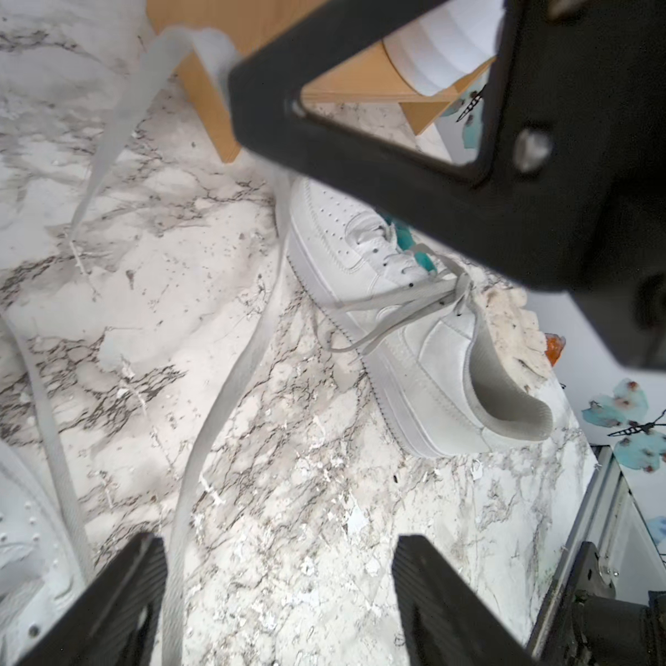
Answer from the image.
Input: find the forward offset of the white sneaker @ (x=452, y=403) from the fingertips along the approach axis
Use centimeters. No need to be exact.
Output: 18 cm.
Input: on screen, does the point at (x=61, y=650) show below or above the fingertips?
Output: Below.
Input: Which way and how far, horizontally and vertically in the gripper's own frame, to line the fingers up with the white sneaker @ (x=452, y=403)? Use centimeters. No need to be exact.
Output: Right: 14 cm; down: 9 cm.
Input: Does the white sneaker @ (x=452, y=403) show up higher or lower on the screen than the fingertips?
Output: Higher.
